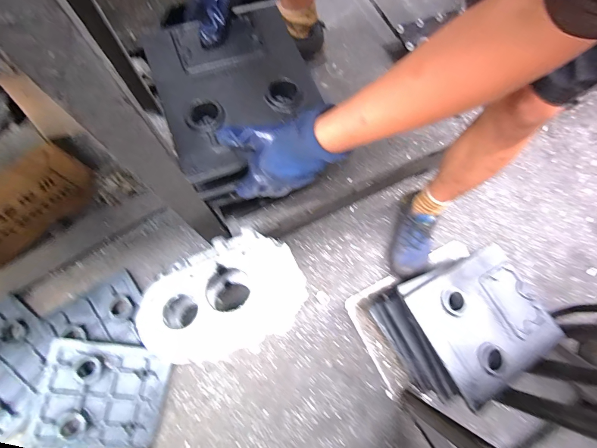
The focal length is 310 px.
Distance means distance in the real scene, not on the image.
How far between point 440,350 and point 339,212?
16.95 inches

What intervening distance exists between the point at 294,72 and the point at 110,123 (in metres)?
0.260

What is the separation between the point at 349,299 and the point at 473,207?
465 mm

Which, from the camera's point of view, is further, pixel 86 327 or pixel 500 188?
pixel 500 188

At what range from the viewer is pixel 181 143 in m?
0.414

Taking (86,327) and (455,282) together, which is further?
(86,327)

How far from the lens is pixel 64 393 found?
647 mm

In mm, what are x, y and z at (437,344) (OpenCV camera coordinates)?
(238, 206, 522)

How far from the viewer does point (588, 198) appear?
0.884m

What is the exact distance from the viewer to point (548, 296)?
80.0cm

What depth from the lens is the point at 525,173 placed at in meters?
0.930

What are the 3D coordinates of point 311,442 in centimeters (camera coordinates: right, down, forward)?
(2.9, 48.3, 68.0)

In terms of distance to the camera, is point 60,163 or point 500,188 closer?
point 60,163

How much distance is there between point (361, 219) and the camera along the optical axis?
0.849m

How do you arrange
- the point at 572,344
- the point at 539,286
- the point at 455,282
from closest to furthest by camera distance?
the point at 455,282 < the point at 572,344 < the point at 539,286

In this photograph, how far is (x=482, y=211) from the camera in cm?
87.3

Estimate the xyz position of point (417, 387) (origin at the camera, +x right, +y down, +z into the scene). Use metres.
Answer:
(0.272, 0.371, 0.694)

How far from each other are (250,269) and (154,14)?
2.222 feet

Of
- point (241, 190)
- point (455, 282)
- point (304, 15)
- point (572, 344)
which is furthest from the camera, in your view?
point (572, 344)

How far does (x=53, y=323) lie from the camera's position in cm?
69.7

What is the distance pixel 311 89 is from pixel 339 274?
19.39 inches

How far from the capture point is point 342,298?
781mm

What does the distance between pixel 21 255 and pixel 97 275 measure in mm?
187
